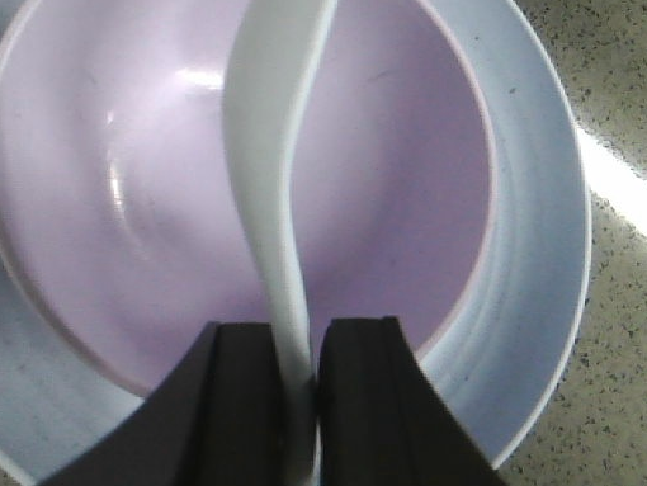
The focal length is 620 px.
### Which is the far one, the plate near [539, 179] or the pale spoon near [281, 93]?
The plate

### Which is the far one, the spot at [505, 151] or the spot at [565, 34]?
The spot at [565, 34]

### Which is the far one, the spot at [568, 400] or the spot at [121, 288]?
The spot at [568, 400]

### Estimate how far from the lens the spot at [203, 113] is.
21.2 cm

